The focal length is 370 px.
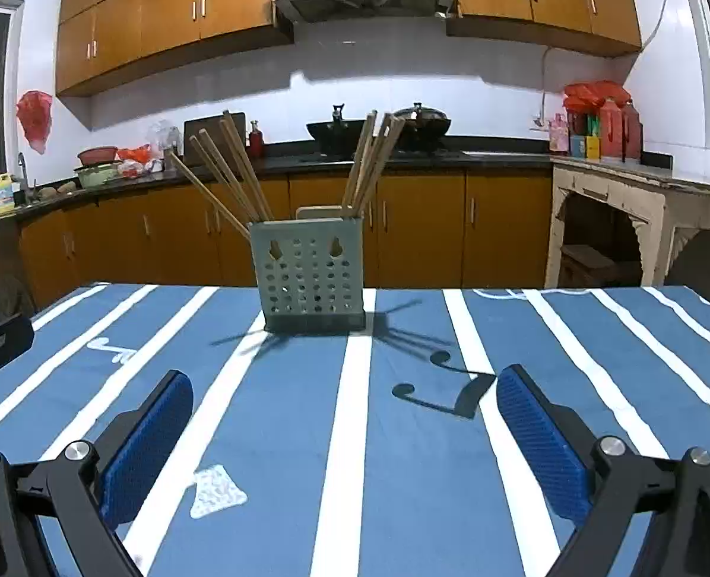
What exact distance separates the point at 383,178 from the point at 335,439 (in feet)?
4.422

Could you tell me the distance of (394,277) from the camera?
1.670 m

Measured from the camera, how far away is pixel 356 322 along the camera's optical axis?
0.461 m

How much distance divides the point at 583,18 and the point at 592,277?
140.6 cm

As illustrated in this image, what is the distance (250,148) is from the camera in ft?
6.475

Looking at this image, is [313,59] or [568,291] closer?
[568,291]

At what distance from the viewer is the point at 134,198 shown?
1.610 meters

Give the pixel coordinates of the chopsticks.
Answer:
(227, 176)

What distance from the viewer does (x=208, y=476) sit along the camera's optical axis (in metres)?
0.245

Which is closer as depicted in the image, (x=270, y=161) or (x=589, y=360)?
(x=589, y=360)

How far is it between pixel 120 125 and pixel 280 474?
2.704 meters

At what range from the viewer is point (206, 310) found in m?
0.523

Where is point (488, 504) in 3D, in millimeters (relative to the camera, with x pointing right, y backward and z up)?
(95, -216, -155)

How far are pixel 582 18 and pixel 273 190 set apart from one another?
1859 millimetres

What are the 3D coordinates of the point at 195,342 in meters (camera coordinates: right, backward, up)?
(-0.204, -0.437, -0.071)

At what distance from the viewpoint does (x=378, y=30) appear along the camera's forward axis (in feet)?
5.614

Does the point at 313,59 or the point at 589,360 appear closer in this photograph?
the point at 589,360

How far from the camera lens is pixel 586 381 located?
0.326 metres
